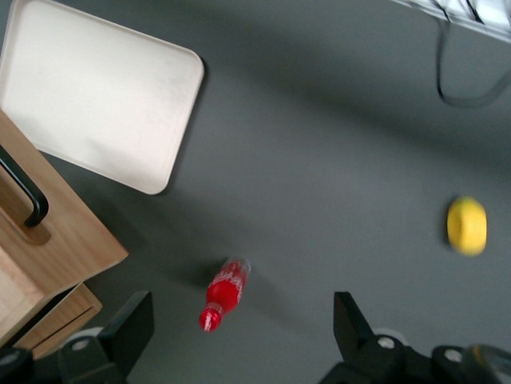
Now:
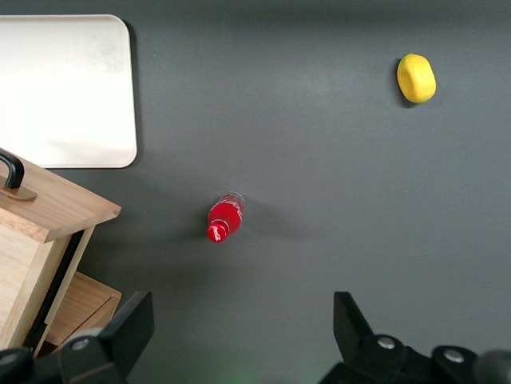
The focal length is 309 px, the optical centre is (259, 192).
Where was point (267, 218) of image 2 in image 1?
[265, 295]
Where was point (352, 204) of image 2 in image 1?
hidden
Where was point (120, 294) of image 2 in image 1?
[101, 305]
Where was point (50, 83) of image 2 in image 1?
[113, 90]
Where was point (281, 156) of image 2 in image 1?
[302, 243]
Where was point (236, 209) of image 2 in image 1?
[238, 291]
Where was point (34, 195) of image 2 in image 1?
[48, 236]
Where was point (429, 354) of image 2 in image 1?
on the gripper
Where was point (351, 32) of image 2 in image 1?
[419, 154]
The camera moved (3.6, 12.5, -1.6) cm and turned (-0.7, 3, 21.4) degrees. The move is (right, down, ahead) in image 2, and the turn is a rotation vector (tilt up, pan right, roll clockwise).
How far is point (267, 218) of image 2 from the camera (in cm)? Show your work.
In image 1: (265, 295)
Lens distortion: small
Corrected for the turn = (265, 295) rotated by (0.7, -3, -21.4) degrees = (285, 284)
Shift in y = 284 − 218 = 66 px
Pixels from centre = 284 − 192 = 92 px
Depth = (focal length × move down − pixels from centre × move ahead) ÷ shift = (309 × 12.5 − 92 × (-1.6)) ÷ 66 = (3862.5 − (-147.2)) ÷ 66 = 4009.7 ÷ 66 = 60.8 cm
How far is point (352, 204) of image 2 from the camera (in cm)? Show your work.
In image 1: hidden, so can't triangulate
Depth ≈ 59.6 cm
